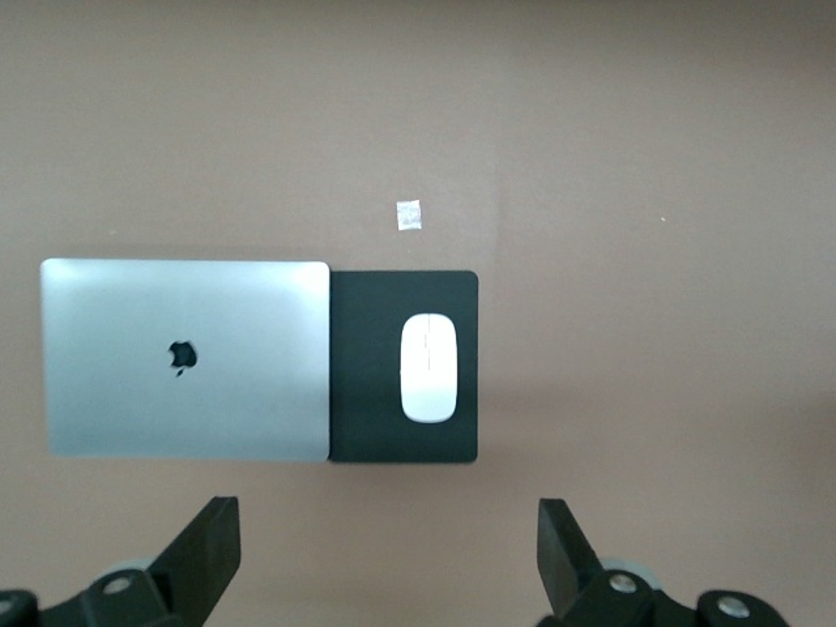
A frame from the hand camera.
Operator: Sideways adjustment for the mouse at (427, 336)?
Robot: right by 0.6 inches
Operator: Ignoring left-right and up-down, how far ahead of the fingers along the gripper's axis is the mouse at (427, 336)?
Robot: 14.6 inches
Operator: To have my jaws aim straight at the mouse at (427, 336), which way in my camera view: up or down?
Robot: up
